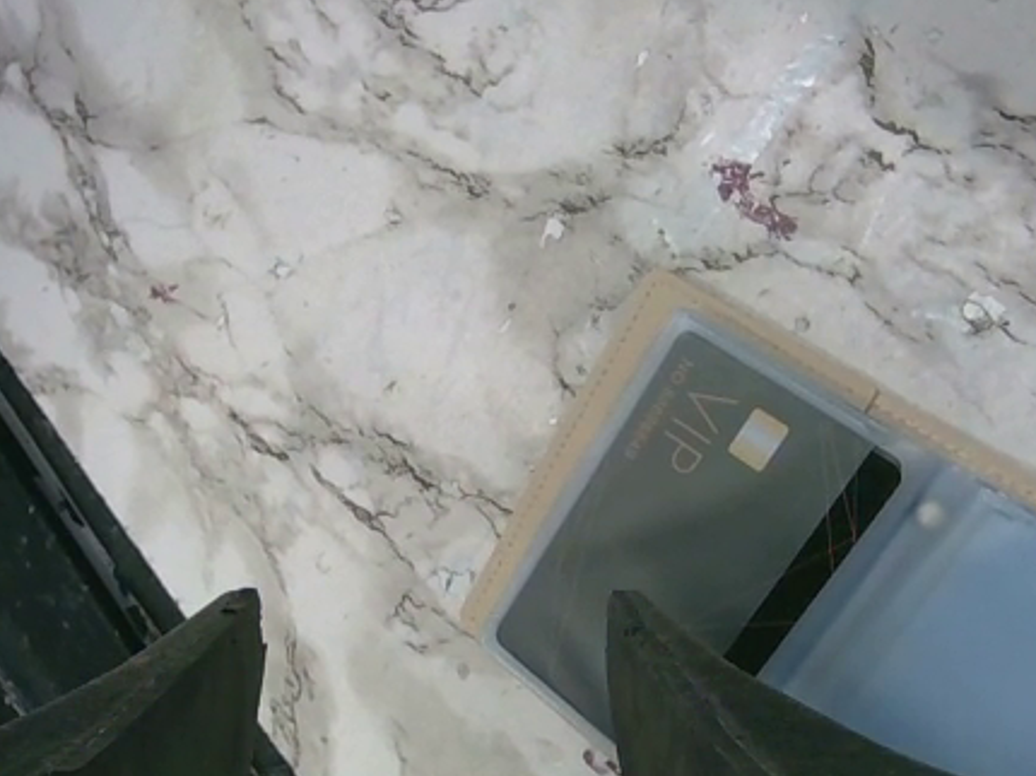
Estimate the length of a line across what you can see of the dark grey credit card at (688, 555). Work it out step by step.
Real size ≈ 5.4 cm
Edge pixels: (584, 489), (793, 623)
Apparent size = sqrt((793 - 584)^2 + (623 - 489)^2) = 248 px
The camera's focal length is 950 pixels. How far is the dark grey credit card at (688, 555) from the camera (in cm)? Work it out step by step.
Distance from the camera = focal length * real size / apparent size = 950 * 5.4 / 248 = 20.7 cm
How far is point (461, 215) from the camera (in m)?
0.255
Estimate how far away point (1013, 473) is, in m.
0.182
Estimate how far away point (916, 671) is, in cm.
18.4
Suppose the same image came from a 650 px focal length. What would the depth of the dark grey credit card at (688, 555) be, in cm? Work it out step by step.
Distance from the camera = focal length * real size / apparent size = 650 * 5.4 / 248 = 14.2 cm
